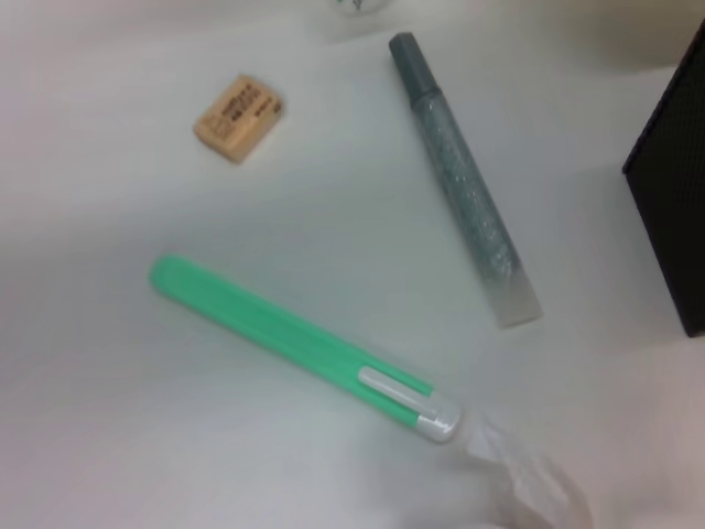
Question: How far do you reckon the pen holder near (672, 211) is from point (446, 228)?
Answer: 7.8 centimetres.

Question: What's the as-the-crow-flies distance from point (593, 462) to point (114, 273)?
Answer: 18.5 centimetres.

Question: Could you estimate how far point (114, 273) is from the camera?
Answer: 25.8 centimetres.

